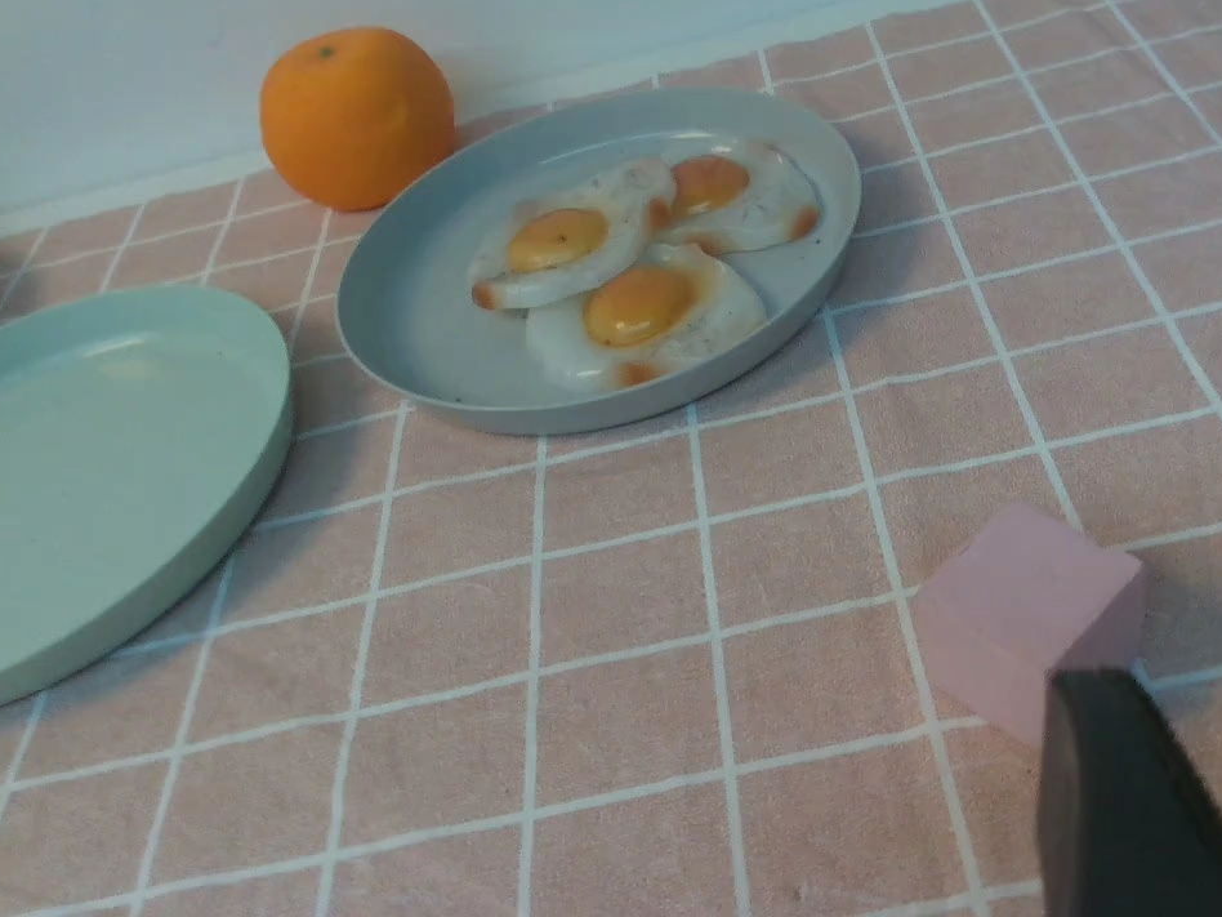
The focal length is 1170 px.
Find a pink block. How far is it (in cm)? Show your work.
Location: (1031, 609)
Edge pixels: (950, 695), (1105, 548)
Size in pixels = √((1105 - 950)² + (695 - 548)²) = 214 px
True size ≈ 4.8 cm
Depth = focal length × true size / size in pixels = 1170 × 4.8 / 214 = 26.2 cm
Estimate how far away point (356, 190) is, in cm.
47.8
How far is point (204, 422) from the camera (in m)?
0.405
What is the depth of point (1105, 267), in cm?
36.9
